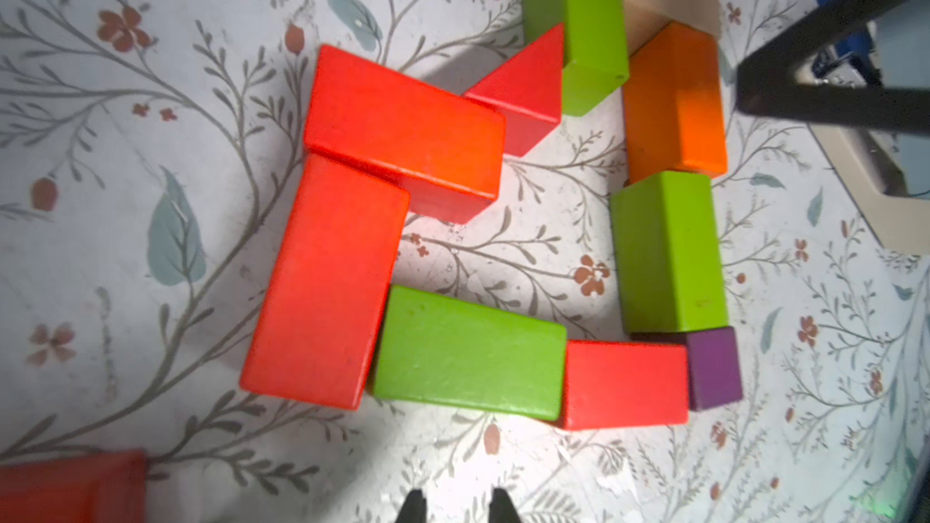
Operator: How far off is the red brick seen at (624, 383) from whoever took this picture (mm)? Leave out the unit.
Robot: 134
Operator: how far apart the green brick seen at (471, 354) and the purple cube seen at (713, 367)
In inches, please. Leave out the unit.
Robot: 4.2
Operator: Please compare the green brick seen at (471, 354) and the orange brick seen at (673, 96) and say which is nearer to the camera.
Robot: green brick
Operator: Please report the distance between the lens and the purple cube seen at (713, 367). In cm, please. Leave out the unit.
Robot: 15.1
